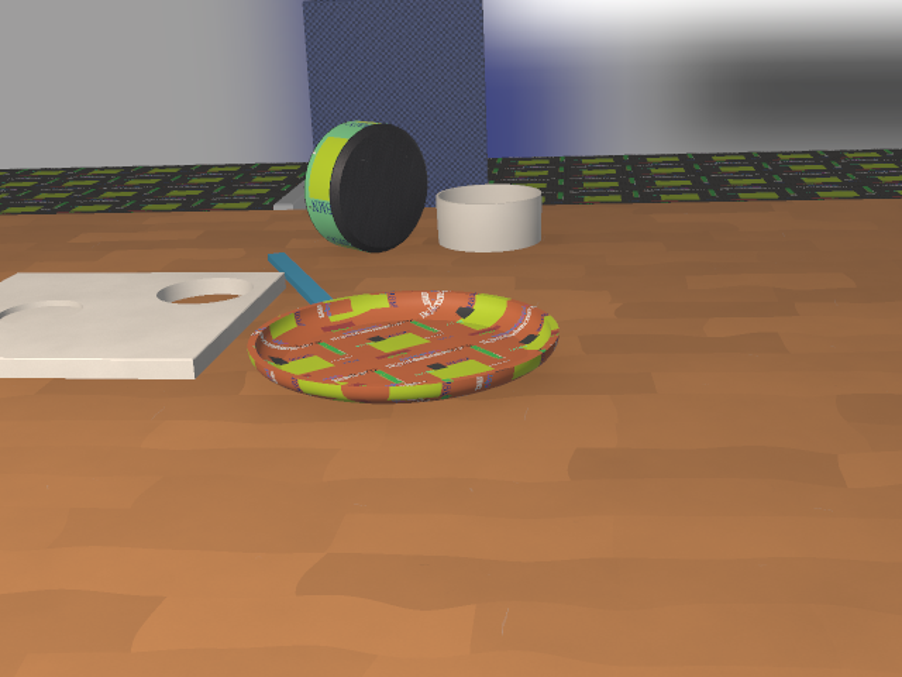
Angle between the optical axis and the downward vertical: 72°
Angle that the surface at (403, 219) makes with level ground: 90°
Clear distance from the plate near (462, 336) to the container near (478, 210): 14.8 centimetres
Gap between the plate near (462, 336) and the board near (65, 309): 2.4 centimetres
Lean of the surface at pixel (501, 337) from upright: 89°
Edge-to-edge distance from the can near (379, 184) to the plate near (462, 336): 13.3 centimetres
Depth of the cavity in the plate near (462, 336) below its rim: 1.2 centimetres
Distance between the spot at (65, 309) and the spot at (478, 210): 26.5 centimetres
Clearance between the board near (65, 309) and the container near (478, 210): 12.9 centimetres
